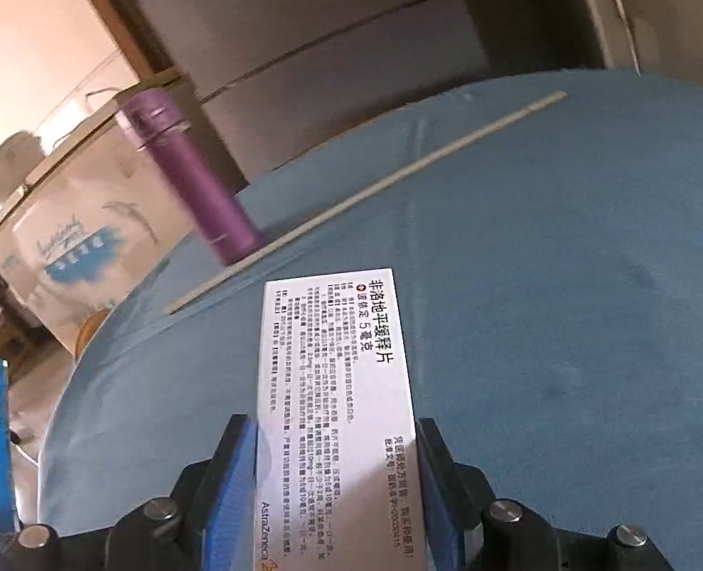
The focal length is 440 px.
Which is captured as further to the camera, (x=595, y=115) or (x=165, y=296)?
(x=165, y=296)

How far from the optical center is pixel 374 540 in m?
0.096

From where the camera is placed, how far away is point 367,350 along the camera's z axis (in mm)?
135

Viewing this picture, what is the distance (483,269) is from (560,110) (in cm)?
31.7

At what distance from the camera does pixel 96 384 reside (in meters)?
0.442

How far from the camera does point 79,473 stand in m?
0.328

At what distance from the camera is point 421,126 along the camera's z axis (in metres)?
0.619

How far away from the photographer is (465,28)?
2.287 feet

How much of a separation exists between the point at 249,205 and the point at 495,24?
1175 mm

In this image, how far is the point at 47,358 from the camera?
98.02 inches

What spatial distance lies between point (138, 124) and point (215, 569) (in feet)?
1.531

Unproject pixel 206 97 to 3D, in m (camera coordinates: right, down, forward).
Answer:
(-0.306, -0.411, 0.847)

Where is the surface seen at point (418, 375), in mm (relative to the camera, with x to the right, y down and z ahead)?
(42, 56, 269)

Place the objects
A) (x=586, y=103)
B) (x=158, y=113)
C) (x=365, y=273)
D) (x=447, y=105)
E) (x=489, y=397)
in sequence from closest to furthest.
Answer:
(x=365, y=273) < (x=489, y=397) < (x=158, y=113) < (x=586, y=103) < (x=447, y=105)

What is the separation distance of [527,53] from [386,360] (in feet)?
5.101

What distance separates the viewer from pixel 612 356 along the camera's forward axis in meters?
0.215

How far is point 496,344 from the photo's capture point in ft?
0.856

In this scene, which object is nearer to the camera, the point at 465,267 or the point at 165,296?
the point at 465,267

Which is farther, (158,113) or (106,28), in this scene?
(106,28)

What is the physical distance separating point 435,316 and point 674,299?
0.550 feet

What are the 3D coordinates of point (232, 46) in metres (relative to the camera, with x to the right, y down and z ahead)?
(-0.234, -0.488, 0.770)

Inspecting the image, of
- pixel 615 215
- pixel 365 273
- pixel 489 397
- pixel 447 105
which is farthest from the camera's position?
pixel 447 105

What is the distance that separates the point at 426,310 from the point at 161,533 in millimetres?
264
